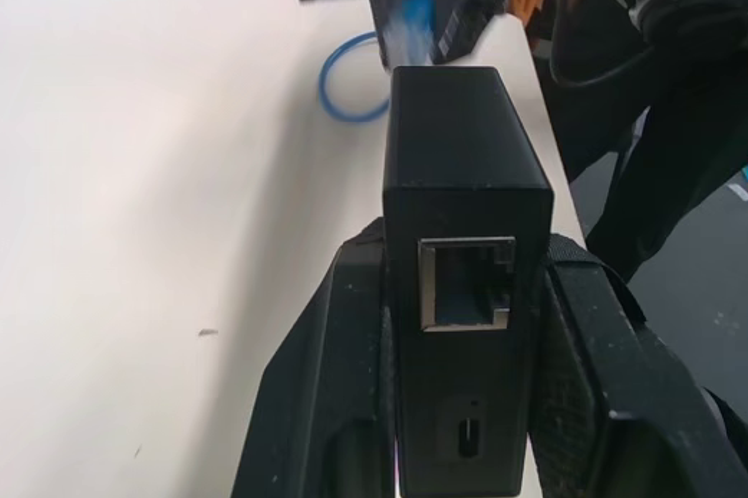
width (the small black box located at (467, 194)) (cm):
1.9
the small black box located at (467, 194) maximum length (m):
0.071
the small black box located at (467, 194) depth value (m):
0.068
